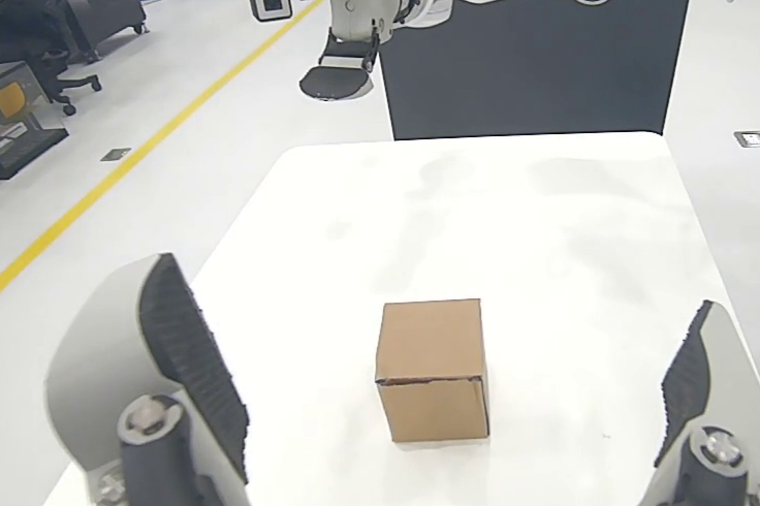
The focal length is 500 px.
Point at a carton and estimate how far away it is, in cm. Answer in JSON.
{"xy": [431, 372], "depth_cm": 35.6}
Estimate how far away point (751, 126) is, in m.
2.041
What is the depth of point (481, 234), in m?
0.597
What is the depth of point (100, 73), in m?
3.553
